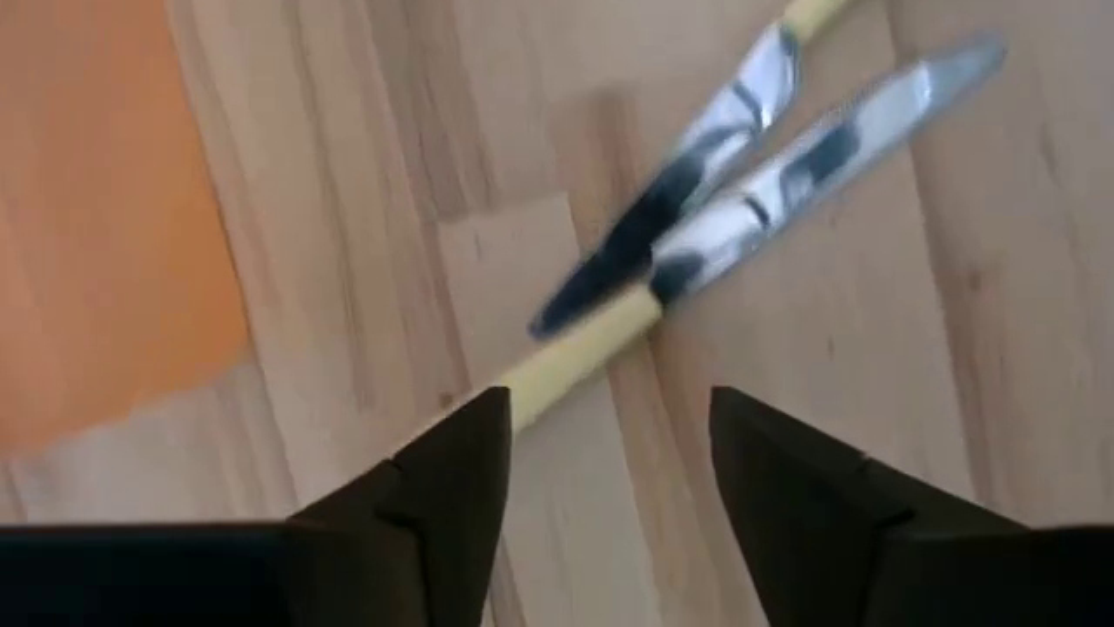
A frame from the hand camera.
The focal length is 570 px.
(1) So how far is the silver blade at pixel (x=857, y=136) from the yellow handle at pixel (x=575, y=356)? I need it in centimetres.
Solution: 9.8 centimetres
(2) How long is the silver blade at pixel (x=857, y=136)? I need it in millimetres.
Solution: 107 millimetres
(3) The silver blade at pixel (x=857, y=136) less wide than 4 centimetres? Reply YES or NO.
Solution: YES
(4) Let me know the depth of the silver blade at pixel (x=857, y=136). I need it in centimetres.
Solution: 15.1 centimetres
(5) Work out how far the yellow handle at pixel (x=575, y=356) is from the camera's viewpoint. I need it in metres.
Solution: 0.170 metres
